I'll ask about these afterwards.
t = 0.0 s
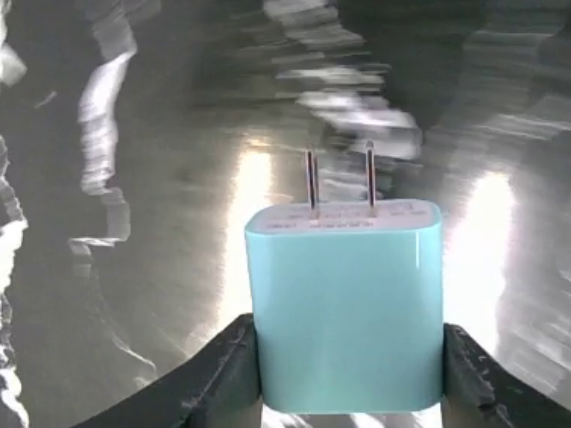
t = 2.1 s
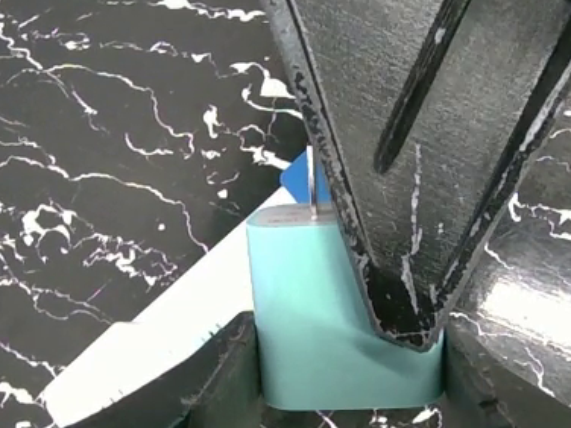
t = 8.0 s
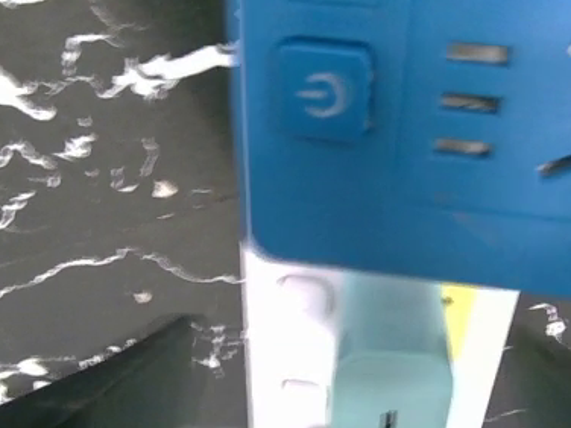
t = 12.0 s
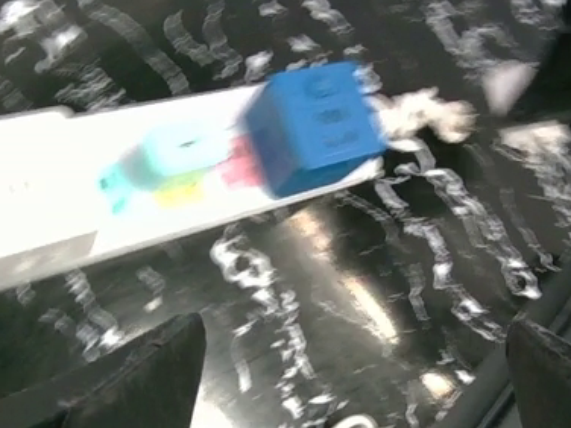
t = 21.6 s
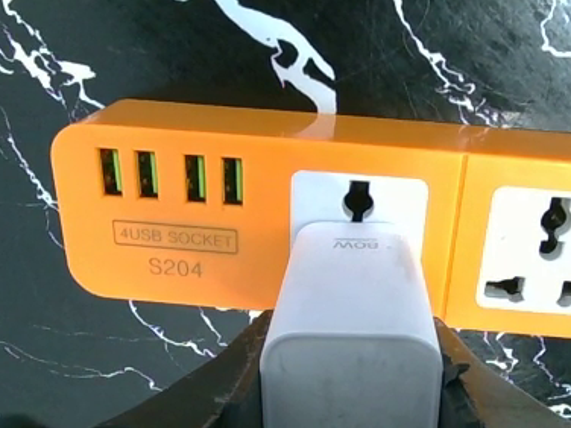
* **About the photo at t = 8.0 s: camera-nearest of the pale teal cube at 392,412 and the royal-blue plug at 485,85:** the royal-blue plug
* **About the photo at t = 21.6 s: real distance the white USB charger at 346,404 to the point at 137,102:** 108 mm
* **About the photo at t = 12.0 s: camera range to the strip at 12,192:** 274 mm
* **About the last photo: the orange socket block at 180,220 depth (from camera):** 155 mm
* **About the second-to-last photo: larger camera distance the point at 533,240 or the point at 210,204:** the point at 533,240
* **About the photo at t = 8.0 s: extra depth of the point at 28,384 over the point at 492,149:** 193 mm
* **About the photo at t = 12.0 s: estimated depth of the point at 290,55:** 459 mm
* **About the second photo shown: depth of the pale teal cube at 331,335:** 131 mm
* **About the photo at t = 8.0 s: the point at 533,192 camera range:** 78 mm
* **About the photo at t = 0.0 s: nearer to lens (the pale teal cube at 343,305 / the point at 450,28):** the pale teal cube at 343,305
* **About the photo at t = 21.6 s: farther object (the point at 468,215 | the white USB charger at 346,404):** the point at 468,215
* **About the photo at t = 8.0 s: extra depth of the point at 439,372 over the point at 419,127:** 43 mm
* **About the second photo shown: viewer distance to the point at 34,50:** 483 mm
